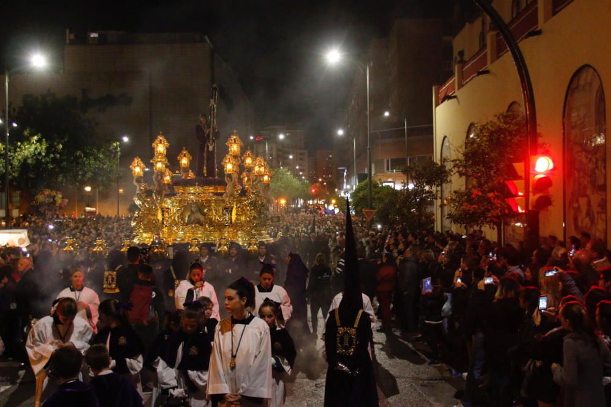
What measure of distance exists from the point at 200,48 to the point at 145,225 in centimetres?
5019

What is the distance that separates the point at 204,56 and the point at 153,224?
49.9 m

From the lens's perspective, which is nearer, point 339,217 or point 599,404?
point 599,404

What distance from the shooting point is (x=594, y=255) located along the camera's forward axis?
11.3m

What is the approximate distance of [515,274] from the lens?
957 centimetres

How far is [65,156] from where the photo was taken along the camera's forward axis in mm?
45344

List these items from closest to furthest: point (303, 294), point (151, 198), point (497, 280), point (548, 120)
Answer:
point (497, 280) < point (303, 294) < point (548, 120) < point (151, 198)

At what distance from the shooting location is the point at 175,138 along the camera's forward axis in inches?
2633

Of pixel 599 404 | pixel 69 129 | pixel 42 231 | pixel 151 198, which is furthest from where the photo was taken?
pixel 69 129

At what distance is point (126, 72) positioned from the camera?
68.5m

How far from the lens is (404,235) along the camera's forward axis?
20.9 meters

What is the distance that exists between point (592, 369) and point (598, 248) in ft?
21.9

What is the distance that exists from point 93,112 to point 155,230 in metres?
51.1

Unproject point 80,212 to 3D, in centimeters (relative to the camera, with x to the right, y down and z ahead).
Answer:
(-2068, 87, 6259)

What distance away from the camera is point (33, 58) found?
24.3m

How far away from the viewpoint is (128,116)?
6781 centimetres

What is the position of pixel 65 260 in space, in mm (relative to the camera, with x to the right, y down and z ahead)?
(-4851, 1140, 13711)

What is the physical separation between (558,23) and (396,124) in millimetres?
50618

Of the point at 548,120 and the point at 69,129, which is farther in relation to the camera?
the point at 69,129

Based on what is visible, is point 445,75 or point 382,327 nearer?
point 382,327

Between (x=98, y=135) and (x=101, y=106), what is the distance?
44.9 feet

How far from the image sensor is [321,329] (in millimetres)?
13352

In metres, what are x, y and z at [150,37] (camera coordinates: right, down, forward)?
(-16.00, -17.13, 70.19)
